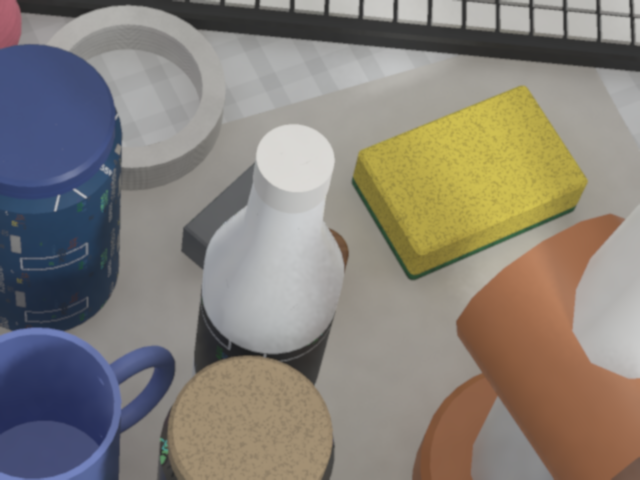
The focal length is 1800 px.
Q1. Which is at less depth: the sponge at (467,181) or the bottle at (274,262)? Answer in a sentence.
A1. Of the sponge at (467,181) and the bottle at (274,262), the shallower in depth is the bottle.

Q2. Quick sanity check: the mug at (69,404) more than 0.36 m out from the camera?
A2. yes

Q3. Tell me how far into the scene the surface at (73,69) sits, measured from the camera. (in metres) No need to be exact. Answer in a sentence.
A3. Relative to the camera, the surface at (73,69) sits at a depth of 0.79 m.

Q4. Find the depth of the surface at (635,242). (in metres) No need to be exact. Answer in a sentence.
A4. Relative to the camera, the surface at (635,242) sits at a depth of 0.68 m.

Q5. From the camera, how far is the surface at (263,467)? (in metres) No need to be exact. Answer in a sentence.
A5. The surface at (263,467) is at a depth of 0.72 m.

Q6. I need the actual distance from the bottle at (274,262) to the mug at (69,404), not the on-screen one. (in metres) No need to be exact. Answer in a sentence.
A6. The vector from the bottle at (274,262) to the mug at (69,404) has a length of 0.17 m.

Q7. distance camera the surface at (473,427)
(in metres) No need to be exact. Answer in a sentence.
A7. As far as I can tell, the surface at (473,427) is 0.86 m from the camera.

